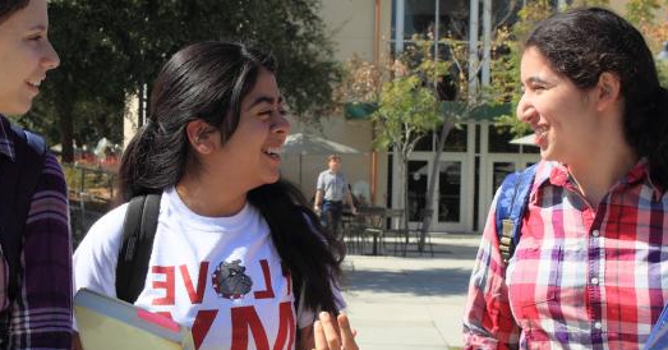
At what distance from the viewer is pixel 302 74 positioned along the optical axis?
1545cm

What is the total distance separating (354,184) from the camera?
28.5 metres

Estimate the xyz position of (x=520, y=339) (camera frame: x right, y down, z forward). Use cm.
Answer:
(49, 43, 263)

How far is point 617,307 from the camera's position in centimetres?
237

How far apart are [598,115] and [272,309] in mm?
934

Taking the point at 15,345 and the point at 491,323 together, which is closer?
the point at 15,345

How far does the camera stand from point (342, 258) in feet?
8.89

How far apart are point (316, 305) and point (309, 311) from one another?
0.03m

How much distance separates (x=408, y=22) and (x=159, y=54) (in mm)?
16622

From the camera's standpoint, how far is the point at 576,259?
243cm

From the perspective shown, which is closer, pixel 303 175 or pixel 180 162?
pixel 180 162

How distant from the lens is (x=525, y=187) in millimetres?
2589

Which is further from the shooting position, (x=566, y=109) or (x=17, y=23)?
(x=566, y=109)

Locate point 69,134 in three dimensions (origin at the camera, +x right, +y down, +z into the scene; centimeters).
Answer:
(-537, -82, 1997)

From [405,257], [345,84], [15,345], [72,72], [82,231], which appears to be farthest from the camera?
[345,84]

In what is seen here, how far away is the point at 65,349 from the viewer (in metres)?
1.92

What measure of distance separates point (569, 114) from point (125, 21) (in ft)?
36.3

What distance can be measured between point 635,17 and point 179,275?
22.5 meters

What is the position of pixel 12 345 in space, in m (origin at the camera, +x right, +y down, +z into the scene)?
(-0.61, 0.32, 1.87)

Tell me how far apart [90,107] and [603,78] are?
55.4 ft

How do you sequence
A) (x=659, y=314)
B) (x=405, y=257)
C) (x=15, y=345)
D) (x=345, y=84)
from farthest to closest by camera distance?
1. (x=345, y=84)
2. (x=405, y=257)
3. (x=659, y=314)
4. (x=15, y=345)

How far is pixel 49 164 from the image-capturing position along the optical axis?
1.99 metres

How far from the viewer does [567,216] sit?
2.51 meters
